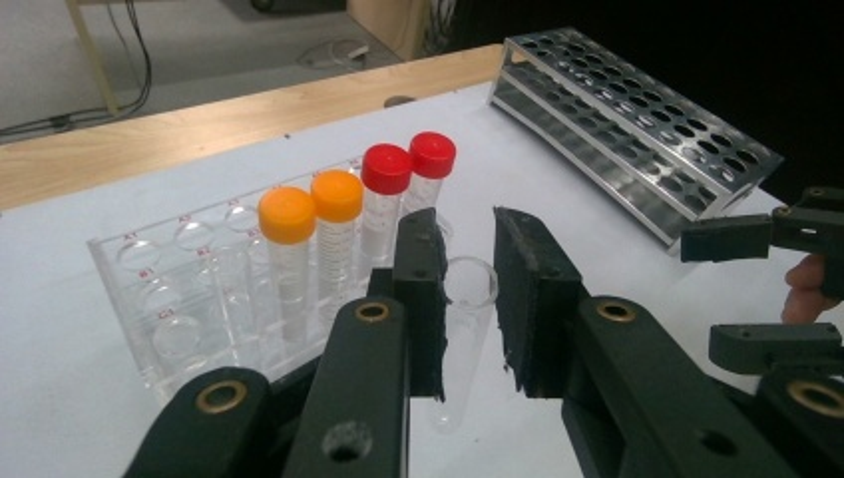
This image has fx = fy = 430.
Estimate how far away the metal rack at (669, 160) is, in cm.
39.3
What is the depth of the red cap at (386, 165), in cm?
19.3
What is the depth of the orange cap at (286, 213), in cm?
16.4
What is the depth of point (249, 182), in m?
0.333
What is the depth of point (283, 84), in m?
1.671
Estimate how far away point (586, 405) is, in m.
0.075
